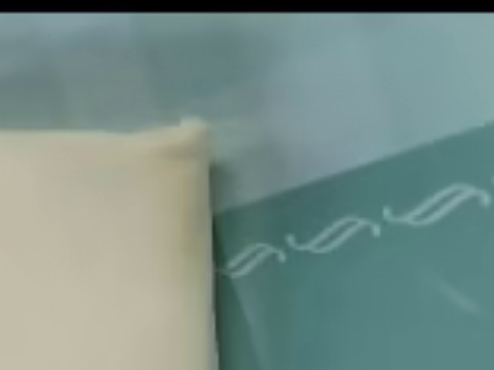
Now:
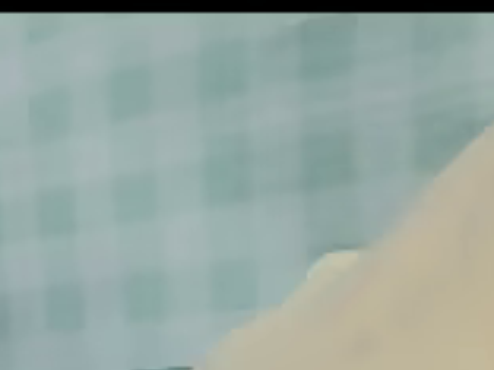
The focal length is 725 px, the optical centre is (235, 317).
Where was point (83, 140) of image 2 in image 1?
out of view
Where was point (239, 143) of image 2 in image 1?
out of view
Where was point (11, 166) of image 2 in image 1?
out of view
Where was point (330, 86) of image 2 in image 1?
out of view
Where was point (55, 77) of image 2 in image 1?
out of view
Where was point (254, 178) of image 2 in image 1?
out of view
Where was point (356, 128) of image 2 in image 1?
out of view
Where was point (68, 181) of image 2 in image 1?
out of view
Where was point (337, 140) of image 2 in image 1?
out of view
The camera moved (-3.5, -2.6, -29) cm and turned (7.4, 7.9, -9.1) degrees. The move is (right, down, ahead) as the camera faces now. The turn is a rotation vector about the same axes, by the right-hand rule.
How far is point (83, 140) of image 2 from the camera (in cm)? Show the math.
In image 1: out of view, so can't triangulate
Depth: about 59.6 cm
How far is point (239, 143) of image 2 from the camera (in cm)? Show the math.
In image 1: out of view, so can't triangulate
Depth: about 54.5 cm
